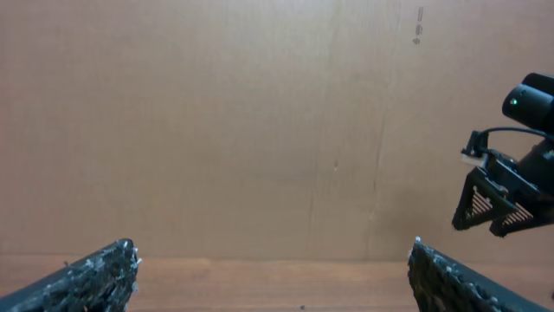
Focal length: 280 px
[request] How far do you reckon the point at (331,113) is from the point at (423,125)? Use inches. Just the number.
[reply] 8.7
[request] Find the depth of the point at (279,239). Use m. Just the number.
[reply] 0.653
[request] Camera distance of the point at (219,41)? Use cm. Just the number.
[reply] 58.2
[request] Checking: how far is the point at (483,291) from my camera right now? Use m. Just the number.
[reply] 0.064
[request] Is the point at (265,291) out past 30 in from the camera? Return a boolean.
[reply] False
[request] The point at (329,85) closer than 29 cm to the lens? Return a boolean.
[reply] False
